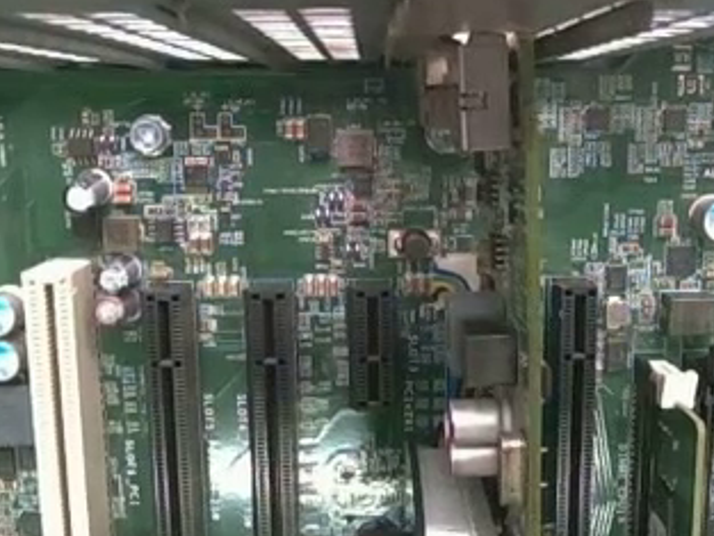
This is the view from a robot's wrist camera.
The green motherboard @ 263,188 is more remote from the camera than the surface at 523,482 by 6 centimetres.
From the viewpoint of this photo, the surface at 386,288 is 18 centimetres away.
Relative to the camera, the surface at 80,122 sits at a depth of 18 centimetres.
